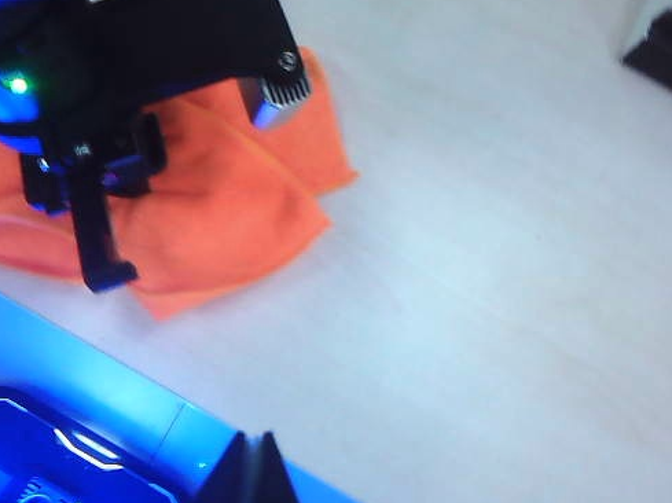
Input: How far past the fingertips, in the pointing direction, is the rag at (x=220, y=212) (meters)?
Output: 0.218 m
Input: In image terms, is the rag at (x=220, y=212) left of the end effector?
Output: yes
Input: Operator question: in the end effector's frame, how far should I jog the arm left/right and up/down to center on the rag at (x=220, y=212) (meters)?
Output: left 0.044 m, down 0.100 m
